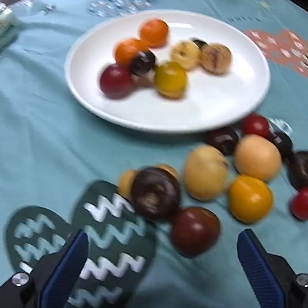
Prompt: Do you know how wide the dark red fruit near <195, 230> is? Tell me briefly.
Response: 3.9 centimeters

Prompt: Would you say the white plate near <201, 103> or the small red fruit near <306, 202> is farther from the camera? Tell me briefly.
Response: Probably the white plate.

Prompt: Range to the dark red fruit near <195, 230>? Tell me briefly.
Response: Approximately 16.6 centimeters.

